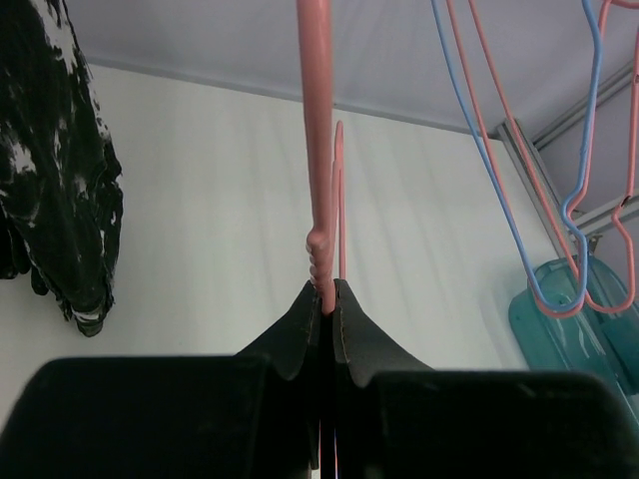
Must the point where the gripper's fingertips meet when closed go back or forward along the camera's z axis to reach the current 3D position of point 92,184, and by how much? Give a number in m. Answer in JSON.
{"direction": "forward", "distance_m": 0.200}

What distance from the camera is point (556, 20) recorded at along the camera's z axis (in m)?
0.661

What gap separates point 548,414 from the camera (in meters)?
0.031

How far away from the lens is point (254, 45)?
601 mm

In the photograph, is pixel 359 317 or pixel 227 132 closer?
pixel 359 317

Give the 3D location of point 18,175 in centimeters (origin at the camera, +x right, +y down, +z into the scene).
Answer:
(-14.9, -3.2, 18.7)

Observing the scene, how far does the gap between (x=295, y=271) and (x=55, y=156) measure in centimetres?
32.3

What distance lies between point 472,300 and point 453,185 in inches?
9.33

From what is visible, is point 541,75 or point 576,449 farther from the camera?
point 541,75

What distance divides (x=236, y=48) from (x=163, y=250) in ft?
1.123

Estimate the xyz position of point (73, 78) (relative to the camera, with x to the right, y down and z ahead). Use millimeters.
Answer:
(-193, -125, 297)

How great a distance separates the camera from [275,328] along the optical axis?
0.097 meters

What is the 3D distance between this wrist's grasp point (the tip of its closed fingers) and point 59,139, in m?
0.231

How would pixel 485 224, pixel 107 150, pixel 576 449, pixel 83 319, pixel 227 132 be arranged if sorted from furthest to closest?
1. pixel 485 224
2. pixel 227 132
3. pixel 107 150
4. pixel 83 319
5. pixel 576 449

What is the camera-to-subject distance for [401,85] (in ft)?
2.413

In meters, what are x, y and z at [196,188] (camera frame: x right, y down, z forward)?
(-0.173, -0.070, 0.525)

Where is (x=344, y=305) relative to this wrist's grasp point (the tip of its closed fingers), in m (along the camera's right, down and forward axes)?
(0.005, 0.000, -0.035)

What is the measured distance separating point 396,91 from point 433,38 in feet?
0.389

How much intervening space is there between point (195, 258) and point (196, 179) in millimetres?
119

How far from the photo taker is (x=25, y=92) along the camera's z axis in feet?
0.680

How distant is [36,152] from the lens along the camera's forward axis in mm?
209

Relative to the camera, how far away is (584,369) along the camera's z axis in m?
0.665

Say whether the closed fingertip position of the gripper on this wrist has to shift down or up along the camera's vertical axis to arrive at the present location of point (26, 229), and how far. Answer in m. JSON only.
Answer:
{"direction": "up", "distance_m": 0.025}

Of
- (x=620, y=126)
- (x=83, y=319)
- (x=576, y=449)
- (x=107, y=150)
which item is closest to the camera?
(x=576, y=449)

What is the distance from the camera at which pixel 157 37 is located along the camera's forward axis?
560 mm

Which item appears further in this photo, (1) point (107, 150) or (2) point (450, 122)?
(2) point (450, 122)

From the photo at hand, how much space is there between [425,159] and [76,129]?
59.8 cm
